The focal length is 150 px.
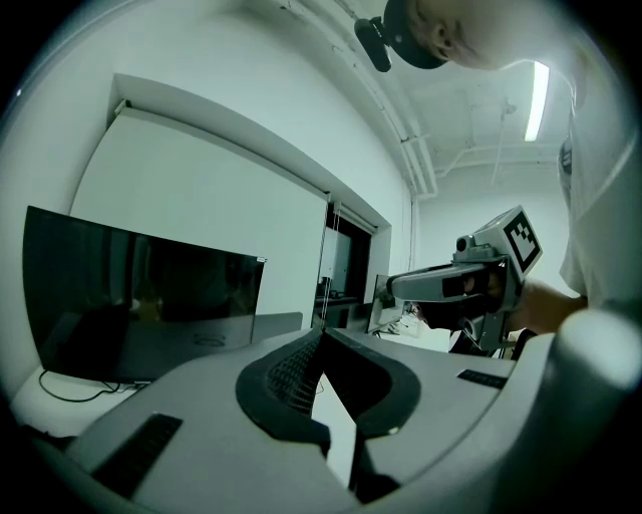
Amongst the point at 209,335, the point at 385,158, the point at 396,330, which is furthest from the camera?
the point at 385,158

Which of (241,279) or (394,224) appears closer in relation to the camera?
(241,279)

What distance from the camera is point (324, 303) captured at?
123.2 centimetres

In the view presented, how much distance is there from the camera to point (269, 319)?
20.44 inches

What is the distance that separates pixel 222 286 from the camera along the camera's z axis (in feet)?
1.05

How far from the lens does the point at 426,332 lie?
3.609 feet

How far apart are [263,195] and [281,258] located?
0.35 m

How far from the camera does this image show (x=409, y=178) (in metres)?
2.19

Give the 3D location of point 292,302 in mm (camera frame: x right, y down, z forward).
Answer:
(-173, 276, 867)

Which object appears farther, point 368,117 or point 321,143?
point 368,117

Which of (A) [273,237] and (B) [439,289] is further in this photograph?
(A) [273,237]

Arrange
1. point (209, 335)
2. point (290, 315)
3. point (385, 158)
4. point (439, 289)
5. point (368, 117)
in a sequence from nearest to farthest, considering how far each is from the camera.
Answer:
point (439, 289)
point (209, 335)
point (290, 315)
point (368, 117)
point (385, 158)

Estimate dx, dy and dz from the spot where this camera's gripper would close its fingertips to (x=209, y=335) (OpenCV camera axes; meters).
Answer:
(-0.286, 0.144, 0.188)

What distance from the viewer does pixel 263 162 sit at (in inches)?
27.72

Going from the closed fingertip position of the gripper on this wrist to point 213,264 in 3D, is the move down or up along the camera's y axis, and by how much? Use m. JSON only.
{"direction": "up", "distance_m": 0.034}

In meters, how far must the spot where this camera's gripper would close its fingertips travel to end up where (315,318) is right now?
1.14

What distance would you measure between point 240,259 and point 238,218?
1.261 ft

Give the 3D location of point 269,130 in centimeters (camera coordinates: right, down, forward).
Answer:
(-24.1, -58.2, 55.8)

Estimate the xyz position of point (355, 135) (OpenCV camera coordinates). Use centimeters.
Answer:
(29.6, -105.9, 109.7)

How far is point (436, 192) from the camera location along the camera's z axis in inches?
85.94

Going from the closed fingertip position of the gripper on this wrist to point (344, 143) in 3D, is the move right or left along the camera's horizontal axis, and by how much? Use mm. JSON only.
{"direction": "right", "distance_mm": 164}

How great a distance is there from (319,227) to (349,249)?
0.65 m

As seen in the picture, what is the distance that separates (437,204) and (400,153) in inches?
50.62

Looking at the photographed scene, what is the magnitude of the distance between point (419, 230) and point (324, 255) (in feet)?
7.33

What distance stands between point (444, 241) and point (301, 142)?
272.8 cm

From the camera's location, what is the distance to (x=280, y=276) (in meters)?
0.81

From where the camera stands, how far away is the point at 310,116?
732 mm
